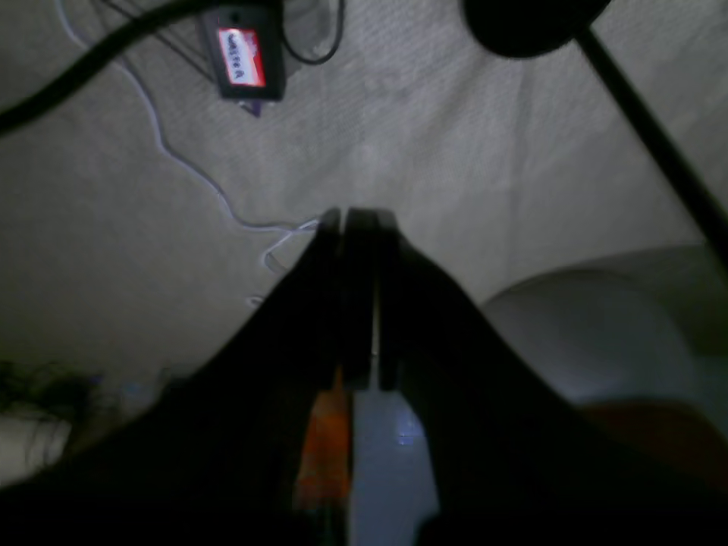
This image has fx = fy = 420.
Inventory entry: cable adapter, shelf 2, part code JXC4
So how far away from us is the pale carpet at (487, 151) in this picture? Roughly 65.9 cm.
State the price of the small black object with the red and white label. The photo doesn't show what it cost, so I can't tell.
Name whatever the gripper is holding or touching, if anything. Nothing that can be clearly seen
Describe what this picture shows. A dim, blurry view past a dark gripper shows a greyish fabric-like surface with a thin pale thread or wire, a small black object with a red and white label, dark cables and a round black object.
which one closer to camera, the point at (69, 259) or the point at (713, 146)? I'd say the point at (713, 146).
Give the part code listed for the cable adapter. JXC4
